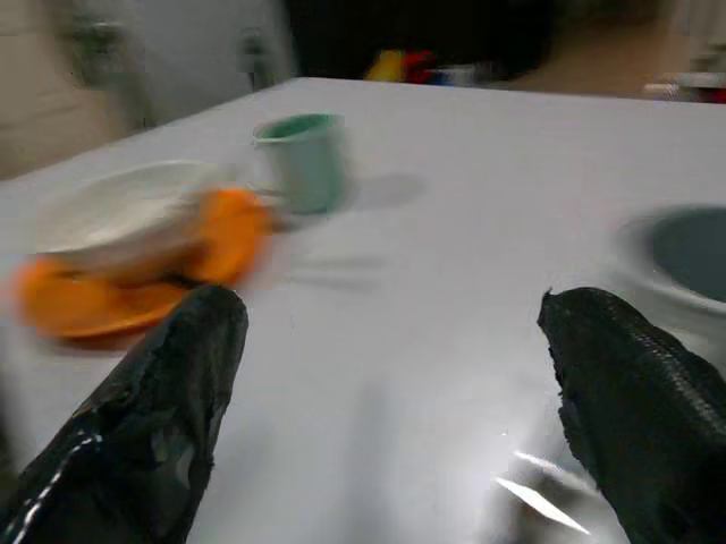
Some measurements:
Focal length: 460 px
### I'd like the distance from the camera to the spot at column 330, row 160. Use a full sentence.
The z-distance from the camera to the spot at column 330, row 160 is 17.3 in.

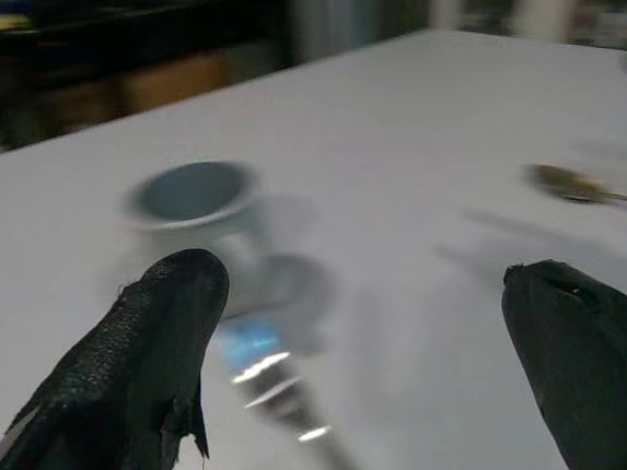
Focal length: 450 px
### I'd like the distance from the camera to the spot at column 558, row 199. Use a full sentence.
The z-distance from the camera to the spot at column 558, row 199 is 14.4 in.

